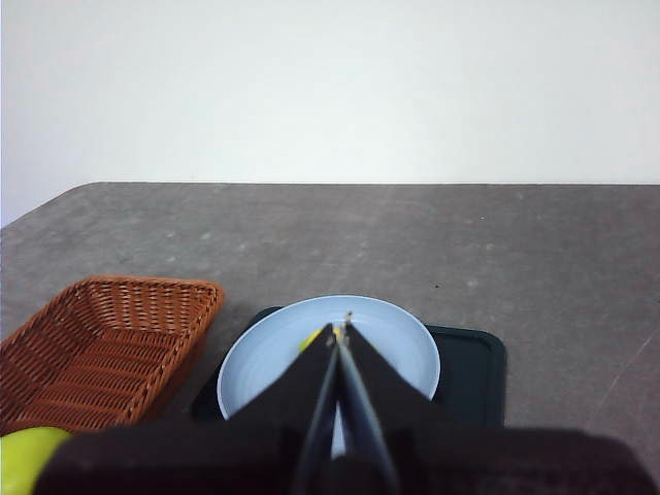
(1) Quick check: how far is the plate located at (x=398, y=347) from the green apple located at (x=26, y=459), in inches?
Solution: 11.9
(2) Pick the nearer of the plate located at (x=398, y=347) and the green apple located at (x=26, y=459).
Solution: green apple
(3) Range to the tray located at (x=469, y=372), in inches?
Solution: 16.5
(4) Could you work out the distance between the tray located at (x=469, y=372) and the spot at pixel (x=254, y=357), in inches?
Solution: 7.9
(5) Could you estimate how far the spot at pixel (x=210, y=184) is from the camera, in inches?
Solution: 35.2
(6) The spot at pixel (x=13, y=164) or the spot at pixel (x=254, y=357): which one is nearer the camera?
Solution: spot at pixel (x=254, y=357)
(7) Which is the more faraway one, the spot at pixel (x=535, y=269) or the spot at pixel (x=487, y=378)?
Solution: spot at pixel (x=535, y=269)
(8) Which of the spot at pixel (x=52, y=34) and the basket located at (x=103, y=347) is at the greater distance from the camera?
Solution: spot at pixel (x=52, y=34)
